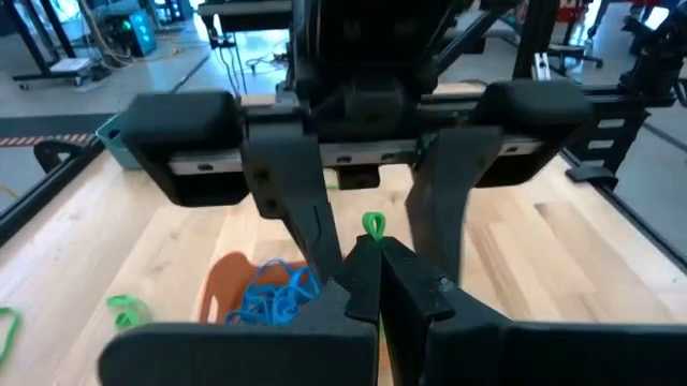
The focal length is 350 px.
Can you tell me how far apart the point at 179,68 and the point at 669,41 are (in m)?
4.145

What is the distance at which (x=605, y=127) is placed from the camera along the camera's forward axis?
62.5 cm

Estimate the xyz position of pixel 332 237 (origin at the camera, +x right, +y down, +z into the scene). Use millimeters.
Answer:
(-5, 15, 126)

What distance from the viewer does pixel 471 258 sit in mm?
355

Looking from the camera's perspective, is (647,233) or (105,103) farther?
(105,103)

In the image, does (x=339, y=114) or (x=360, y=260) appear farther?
(x=339, y=114)

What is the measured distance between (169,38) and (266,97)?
17.382ft

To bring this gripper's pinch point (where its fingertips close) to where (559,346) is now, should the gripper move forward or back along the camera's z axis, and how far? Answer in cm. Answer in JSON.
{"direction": "back", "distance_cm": 7.5}

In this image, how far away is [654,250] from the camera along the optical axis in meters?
0.353

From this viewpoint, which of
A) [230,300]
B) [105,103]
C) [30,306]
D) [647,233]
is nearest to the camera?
[230,300]

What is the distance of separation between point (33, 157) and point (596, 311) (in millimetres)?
3070

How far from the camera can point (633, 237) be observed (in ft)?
1.207

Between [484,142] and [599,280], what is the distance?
0.939ft

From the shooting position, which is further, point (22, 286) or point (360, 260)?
point (22, 286)

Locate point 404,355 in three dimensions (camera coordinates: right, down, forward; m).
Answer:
(0.013, 0.035, 0.076)

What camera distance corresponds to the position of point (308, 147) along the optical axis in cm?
12.6

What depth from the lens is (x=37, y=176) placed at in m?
2.107

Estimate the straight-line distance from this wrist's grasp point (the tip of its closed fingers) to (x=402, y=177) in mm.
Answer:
379

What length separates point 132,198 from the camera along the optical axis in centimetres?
46.6

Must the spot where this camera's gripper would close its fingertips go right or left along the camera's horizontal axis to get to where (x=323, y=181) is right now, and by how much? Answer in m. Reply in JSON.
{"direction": "left", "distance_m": 0.019}

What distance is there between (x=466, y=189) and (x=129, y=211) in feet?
1.469

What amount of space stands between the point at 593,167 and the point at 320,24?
1.580 ft

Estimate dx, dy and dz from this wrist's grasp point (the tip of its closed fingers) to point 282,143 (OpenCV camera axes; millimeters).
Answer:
(-33, -38, 16)

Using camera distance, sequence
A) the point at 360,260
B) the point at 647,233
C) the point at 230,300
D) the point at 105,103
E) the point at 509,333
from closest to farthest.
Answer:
the point at 509,333, the point at 360,260, the point at 230,300, the point at 647,233, the point at 105,103

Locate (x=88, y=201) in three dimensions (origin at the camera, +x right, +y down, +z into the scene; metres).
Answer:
(-0.348, 0.006, 0.466)

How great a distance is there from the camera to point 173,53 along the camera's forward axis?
168.43 inches

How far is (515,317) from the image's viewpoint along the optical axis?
0.978ft
